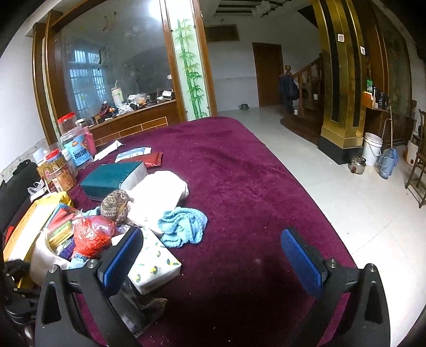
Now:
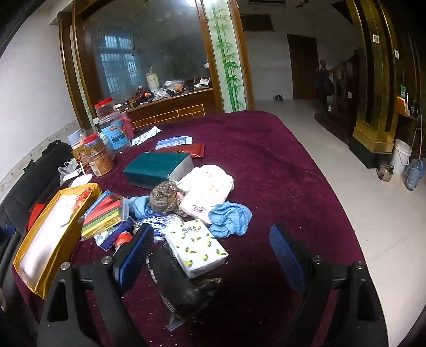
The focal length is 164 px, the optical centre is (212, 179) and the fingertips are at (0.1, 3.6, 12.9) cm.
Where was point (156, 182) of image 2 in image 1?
[109, 193]
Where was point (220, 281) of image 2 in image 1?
[165, 301]
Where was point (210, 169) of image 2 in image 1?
[161, 174]
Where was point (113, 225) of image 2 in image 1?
[66, 239]
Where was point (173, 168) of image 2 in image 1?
[125, 177]
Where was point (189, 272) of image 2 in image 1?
[139, 288]
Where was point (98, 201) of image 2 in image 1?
[53, 215]
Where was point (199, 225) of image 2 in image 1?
[147, 233]
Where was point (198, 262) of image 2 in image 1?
[147, 276]
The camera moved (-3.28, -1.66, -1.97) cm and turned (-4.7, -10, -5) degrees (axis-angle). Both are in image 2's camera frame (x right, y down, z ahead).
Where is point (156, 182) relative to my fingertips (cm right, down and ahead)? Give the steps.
Same point in image 1: (109, 193)
Lens distortion: too large to triangulate
Depth by eye ~ 31.5 cm
Right of the camera ~ -11.3 cm
Down from the camera ~ 0.5 cm
From the fingertips = (right, down, depth) - fingertips = (-11.3, 0.5, 31.5) - (0.1, 3.6, 12.9) = (-11.4, -3.1, 18.6) cm
If I closed now, would that point be between the fingertips? no
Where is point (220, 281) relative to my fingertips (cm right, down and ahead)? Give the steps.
Same point in image 1: (165, 301)
Lens distortion: too large to triangulate
Depth by eye ~ 13.9 cm
Right of the camera ~ 0.8 cm
Down from the camera ~ 10.0 cm
From the fingertips = (right, down, depth) - fingertips = (0.8, 10.0, 13.9) - (0.1, 3.6, 12.9) = (0.7, 6.4, 1.0) cm
If I closed now, would that point be between the fingertips? no
